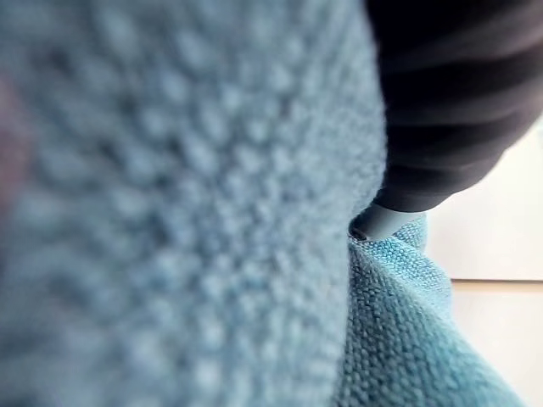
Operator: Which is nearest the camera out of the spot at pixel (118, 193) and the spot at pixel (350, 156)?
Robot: Weighing the spot at pixel (118, 193) against the spot at pixel (350, 156) for camera distance, the nearer is the spot at pixel (118, 193).
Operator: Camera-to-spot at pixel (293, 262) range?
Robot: From the viewpoint of this photo, the spot at pixel (293, 262) is 67 millimetres away.
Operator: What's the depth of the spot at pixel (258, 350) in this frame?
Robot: The camera is separated from the spot at pixel (258, 350) by 60 millimetres.
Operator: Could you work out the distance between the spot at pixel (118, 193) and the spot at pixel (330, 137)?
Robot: The estimated distance from the spot at pixel (330, 137) to the spot at pixel (118, 193) is 50 millimetres.
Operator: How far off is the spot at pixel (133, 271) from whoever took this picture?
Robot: From where the picture was taken, the spot at pixel (133, 271) is about 50 millimetres away.
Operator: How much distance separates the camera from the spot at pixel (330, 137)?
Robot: The photo places the spot at pixel (330, 137) at a depth of 67 millimetres.
